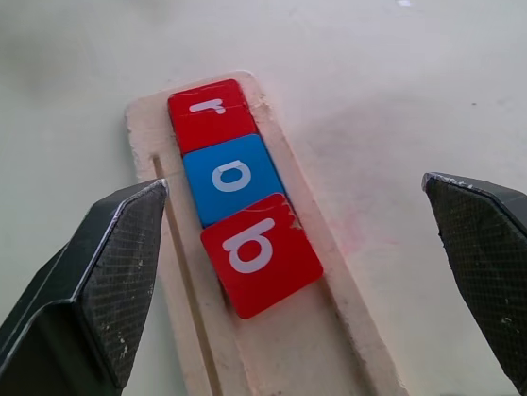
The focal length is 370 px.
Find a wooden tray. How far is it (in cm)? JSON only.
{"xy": [269, 340], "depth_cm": 11.6}
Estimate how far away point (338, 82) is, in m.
0.173
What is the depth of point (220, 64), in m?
0.181
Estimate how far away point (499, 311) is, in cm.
7.1
